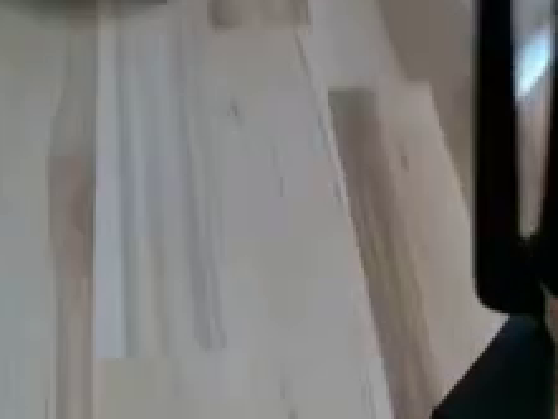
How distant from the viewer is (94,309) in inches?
11.02

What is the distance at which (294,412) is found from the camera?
25.7cm

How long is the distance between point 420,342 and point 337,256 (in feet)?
0.144

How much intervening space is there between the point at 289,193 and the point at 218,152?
1.27 inches

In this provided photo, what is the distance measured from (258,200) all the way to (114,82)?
0.080 m

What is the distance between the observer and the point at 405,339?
27.1cm

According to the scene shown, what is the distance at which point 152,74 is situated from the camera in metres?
0.346

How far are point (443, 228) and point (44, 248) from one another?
0.135m

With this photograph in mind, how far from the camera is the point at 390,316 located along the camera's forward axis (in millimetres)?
277

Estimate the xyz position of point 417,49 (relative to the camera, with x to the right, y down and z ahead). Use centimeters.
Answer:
(6.2, -7.2, 36.0)

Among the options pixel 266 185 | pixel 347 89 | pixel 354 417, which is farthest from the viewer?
pixel 347 89

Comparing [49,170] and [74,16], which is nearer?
[49,170]

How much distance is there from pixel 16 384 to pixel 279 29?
0.181 meters

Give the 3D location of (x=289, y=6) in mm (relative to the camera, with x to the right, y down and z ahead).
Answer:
(6, -91, 374)

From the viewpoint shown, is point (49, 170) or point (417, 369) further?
point (49, 170)

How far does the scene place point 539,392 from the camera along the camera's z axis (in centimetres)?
7.5

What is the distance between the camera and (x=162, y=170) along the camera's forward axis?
0.316 metres

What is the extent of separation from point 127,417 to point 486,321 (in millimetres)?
117

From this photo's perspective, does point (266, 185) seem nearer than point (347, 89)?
Yes

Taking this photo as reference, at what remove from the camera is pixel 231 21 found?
1.204 ft

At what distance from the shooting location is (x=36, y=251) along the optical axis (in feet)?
0.965

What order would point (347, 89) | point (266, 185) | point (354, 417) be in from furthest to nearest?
point (347, 89) > point (266, 185) > point (354, 417)

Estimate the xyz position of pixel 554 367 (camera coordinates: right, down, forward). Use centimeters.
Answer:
(2.9, 1.7, 8.2)
